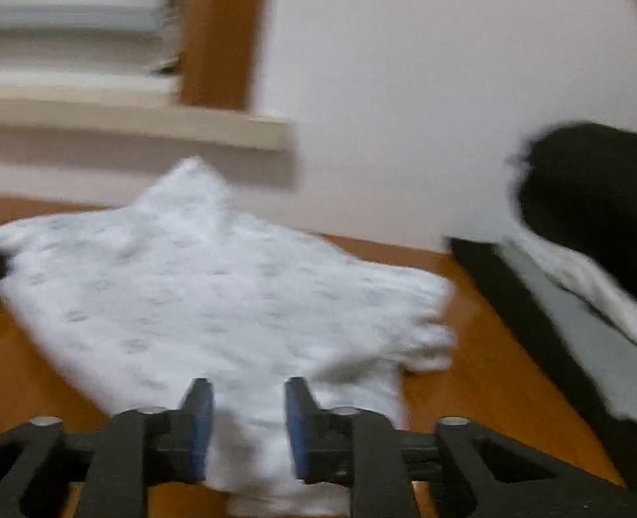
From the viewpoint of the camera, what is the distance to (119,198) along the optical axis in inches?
18.60

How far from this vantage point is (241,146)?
47.2cm

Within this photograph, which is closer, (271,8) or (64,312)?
(64,312)

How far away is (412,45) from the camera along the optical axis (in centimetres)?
45.5

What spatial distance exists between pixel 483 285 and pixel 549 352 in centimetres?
11.7

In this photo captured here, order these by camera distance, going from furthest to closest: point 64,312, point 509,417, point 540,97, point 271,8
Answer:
point 540,97 → point 271,8 → point 509,417 → point 64,312

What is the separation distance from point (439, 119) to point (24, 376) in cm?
44.3

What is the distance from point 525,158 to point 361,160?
0.643 feet

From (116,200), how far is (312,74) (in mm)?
235

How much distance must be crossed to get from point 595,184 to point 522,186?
0.14 metres

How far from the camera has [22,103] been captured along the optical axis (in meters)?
0.38

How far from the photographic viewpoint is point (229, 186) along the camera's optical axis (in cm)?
48.7

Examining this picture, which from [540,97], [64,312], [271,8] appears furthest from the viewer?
[540,97]

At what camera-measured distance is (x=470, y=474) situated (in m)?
0.07

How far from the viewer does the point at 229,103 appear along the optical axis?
0.44 metres

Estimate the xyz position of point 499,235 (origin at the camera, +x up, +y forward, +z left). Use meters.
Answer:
(0.028, 0.555, -0.215)

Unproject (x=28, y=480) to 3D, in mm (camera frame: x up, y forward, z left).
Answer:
(-34, 60, 43)

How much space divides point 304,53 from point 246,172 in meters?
0.13

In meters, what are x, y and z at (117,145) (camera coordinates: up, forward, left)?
(0.115, 0.452, 0.197)

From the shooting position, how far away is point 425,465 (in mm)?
83

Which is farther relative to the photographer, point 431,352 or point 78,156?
point 78,156

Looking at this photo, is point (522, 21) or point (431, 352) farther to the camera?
point (522, 21)

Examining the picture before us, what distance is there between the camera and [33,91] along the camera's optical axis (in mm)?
403
